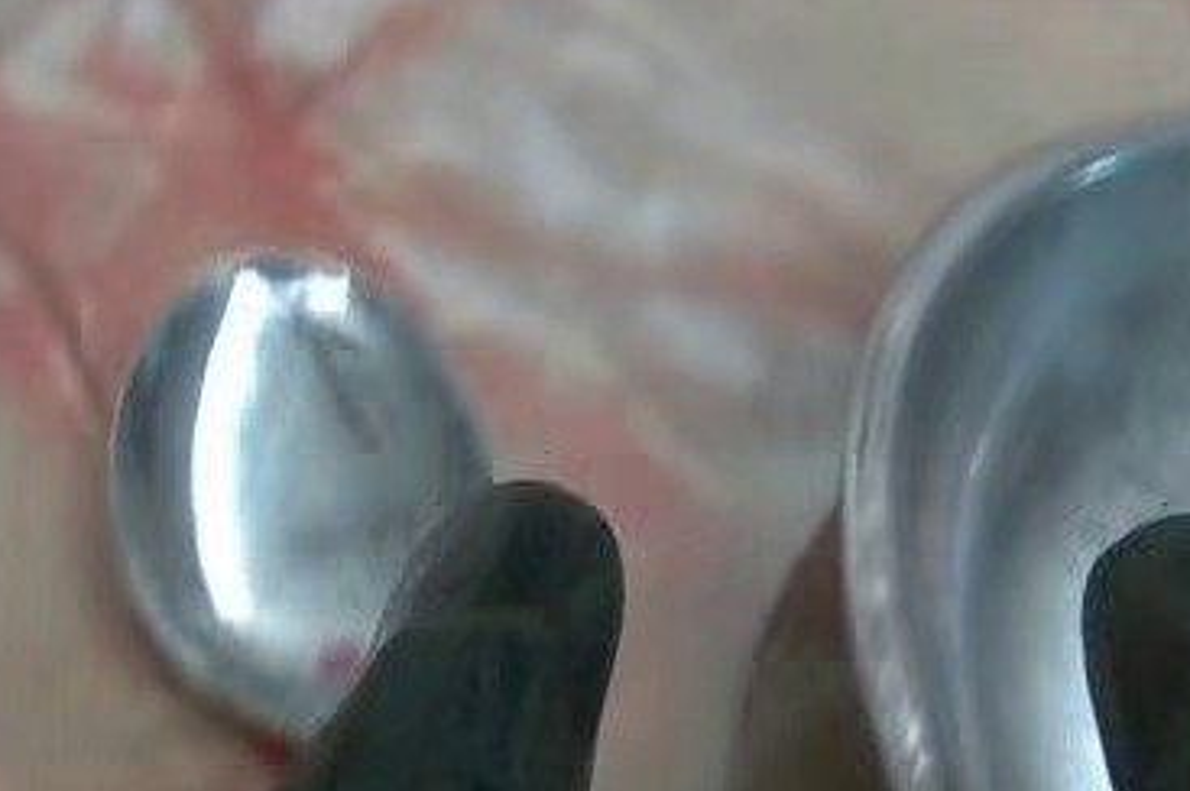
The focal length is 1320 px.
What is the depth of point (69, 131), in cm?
18.4
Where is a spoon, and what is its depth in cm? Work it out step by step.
Position in the image: (293, 439)
Endpoints: (158, 651), (388, 298)
Size in pixels = √((388 − 158)² + (651 − 298)²) = 421 px
Physical size ≈ 4.6 cm
Depth = focal length × physical size / size in pixels = 1320 × 4.6 / 421 = 14.4 cm
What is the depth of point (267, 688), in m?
0.127
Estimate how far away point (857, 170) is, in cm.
21.9
